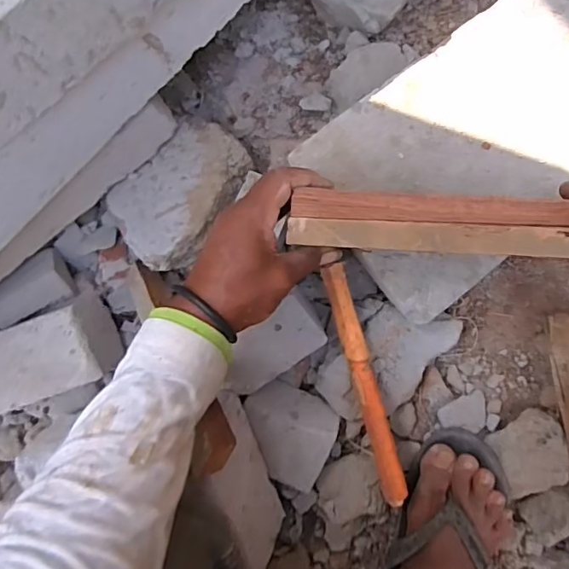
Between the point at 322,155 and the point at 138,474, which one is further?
the point at 322,155

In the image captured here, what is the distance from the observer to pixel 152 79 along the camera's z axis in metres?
0.41

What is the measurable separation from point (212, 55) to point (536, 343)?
0.49 metres

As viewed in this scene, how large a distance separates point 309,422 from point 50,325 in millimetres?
262

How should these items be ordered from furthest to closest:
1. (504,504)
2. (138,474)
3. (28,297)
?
(28,297) → (504,504) → (138,474)

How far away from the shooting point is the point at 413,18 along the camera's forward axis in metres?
0.52

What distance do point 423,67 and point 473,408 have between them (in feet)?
1.21

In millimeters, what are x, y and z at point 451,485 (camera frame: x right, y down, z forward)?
(172, 197, 505)

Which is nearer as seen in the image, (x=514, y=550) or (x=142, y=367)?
(x=142, y=367)

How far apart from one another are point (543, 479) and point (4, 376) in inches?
21.62

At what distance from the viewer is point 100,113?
40.6cm

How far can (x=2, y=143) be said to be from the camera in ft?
1.20

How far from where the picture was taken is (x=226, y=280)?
13.80 inches

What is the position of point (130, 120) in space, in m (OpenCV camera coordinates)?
(-0.131, -0.146, 0.439)

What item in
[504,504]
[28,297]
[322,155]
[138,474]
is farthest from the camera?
[28,297]

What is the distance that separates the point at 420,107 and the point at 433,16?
0.17 meters

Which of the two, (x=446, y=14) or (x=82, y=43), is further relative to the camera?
(x=446, y=14)

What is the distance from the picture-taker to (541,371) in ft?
1.75

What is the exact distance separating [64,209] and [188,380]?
0.25 meters

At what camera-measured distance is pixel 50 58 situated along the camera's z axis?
326mm

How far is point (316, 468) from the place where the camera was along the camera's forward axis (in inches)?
20.43

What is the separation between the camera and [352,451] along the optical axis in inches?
22.10

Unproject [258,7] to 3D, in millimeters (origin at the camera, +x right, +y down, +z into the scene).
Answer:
(-27, -318, 531)
